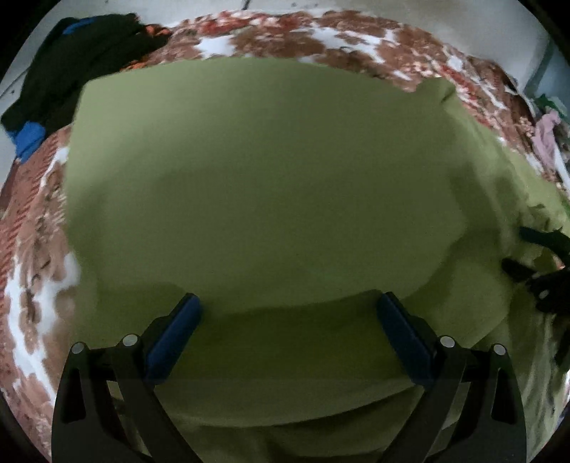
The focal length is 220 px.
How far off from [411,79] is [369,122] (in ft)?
1.256

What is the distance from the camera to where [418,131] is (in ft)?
0.533

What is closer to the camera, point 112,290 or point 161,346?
point 161,346

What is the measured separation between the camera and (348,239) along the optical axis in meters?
0.123

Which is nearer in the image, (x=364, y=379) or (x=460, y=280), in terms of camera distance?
(x=364, y=379)

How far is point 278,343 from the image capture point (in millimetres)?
101

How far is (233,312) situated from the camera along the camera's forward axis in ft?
0.340

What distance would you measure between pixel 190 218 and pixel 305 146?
0.288ft

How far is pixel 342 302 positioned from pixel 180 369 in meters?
0.095

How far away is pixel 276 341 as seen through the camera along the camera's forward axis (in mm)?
101

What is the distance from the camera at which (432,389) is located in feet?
0.145

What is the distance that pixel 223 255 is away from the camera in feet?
0.367

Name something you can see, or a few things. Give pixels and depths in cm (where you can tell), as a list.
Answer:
- green cloth (271, 185): 12.8 cm
- flowered blanket (36, 221)

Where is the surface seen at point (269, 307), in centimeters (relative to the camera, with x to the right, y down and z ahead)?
(-0.9, 3.6, 10.6)

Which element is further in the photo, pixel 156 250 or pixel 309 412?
pixel 156 250

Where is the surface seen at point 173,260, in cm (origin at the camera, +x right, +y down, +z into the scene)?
(-6.3, 1.3, 10.8)

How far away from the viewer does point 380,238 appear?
0.410ft

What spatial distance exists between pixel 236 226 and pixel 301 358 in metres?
0.078
